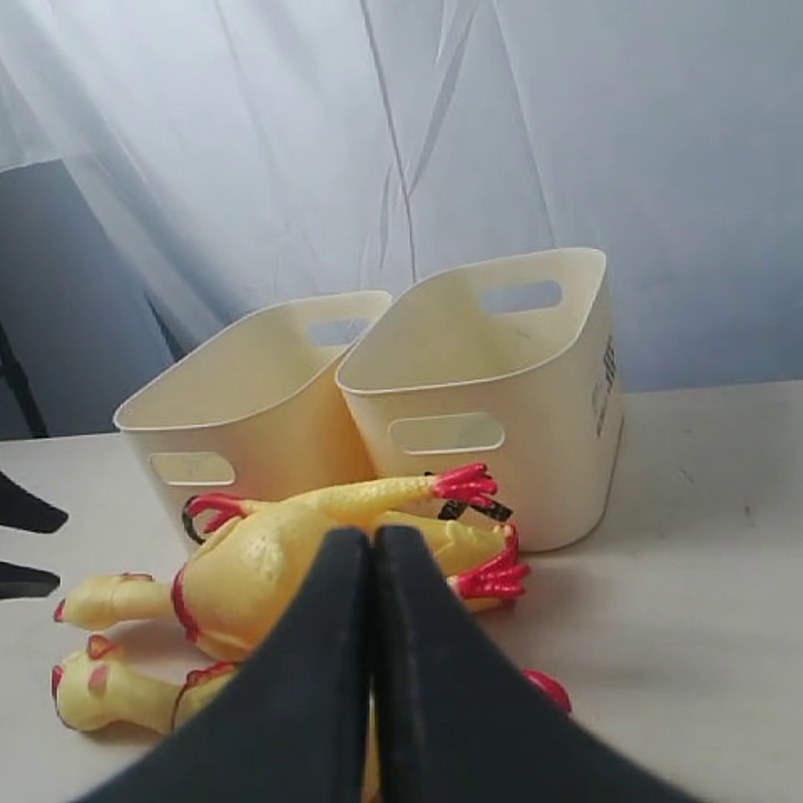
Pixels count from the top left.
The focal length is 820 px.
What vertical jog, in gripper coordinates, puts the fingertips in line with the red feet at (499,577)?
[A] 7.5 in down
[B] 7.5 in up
A
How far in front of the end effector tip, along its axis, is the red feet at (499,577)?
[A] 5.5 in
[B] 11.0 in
B
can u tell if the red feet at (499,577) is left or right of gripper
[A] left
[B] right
B
